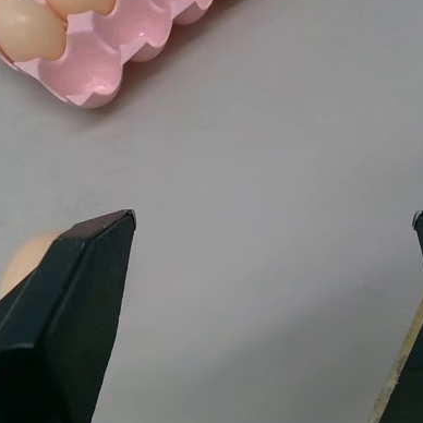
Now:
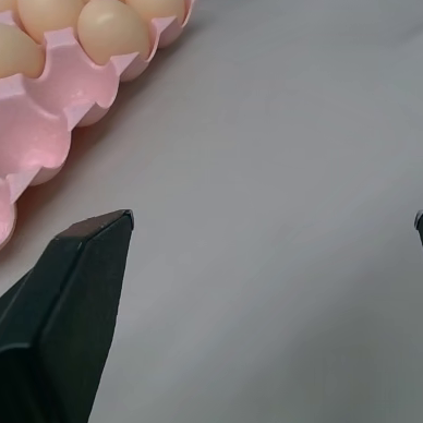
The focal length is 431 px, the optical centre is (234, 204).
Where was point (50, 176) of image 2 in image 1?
[152, 55]
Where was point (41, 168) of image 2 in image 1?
[146, 43]
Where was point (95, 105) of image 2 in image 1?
[194, 3]
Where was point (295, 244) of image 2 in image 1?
[334, 138]
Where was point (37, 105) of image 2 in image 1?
out of view
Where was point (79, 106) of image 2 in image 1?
[181, 3]
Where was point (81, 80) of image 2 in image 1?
out of view
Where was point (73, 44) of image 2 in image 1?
out of view
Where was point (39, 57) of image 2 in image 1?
out of view
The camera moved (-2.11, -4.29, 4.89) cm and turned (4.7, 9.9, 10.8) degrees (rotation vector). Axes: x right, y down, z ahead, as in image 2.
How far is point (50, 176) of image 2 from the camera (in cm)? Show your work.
Same point in image 1: (152, 55)
Lens distortion: small
With the camera's turn undone = (152, 55) rotated by (-4.7, -9.9, -10.8) degrees = (50, 112)
Parallax in y = 112 − 176 = -64 px
Pixels from centre = 112 − 204 = -92 px
Depth = (focal length × move down − pixels from centre × move ahead) ÷ parallax = (431 × (-4.29) − (-92) × 4.89) ÷ (-64) = (-1848.99 − (-449.88)) ÷ (-64) = -1399.11 ÷ (-64) = 21.9 cm
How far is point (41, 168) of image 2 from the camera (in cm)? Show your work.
Same point in image 1: (146, 43)
Lens distortion: small
With the camera's turn undone = (146, 43) rotated by (-4.7, -9.9, -10.8) degrees = (42, 101)
Parallax in y = 101 − 168 = -67 px
Pixels from centre = 101 − 204 = -103 px
Depth = (focal length × move down − pixels from centre × move ahead) ÷ parallax = (431 × (-4.29) − (-103) × 4.89) ÷ (-67) = (-1848.99 − (-503.67)) ÷ (-67) = -1345.32 ÷ (-67) = 20.1 cm
